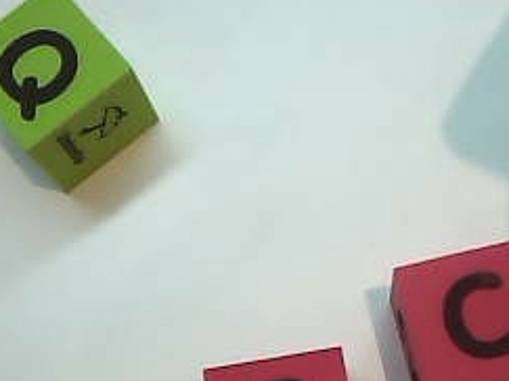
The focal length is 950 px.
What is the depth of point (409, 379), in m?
0.386
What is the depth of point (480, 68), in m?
0.415
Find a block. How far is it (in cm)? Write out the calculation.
Pixel: (61, 88)
Edges: (4, 19), (114, 153)
Apparent size = √((114 − 4)² + (153 − 19)²) = 173 px
Real size ≈ 6.7 cm
Distance = focal length × real size / apparent size = 950 × 6.7 / 173 = 36.8 cm
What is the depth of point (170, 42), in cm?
42.3
